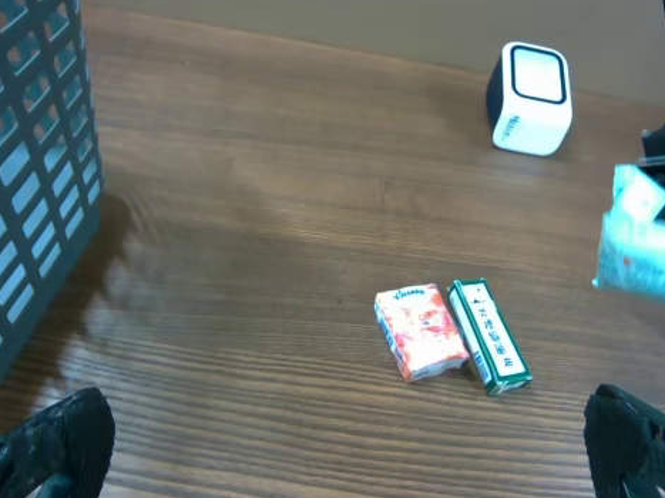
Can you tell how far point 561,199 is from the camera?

52.7 centimeters

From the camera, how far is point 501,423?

34.9 centimeters

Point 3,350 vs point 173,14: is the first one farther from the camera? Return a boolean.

False

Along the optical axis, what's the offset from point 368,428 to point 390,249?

11.0 centimeters

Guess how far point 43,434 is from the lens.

7.6 centimeters

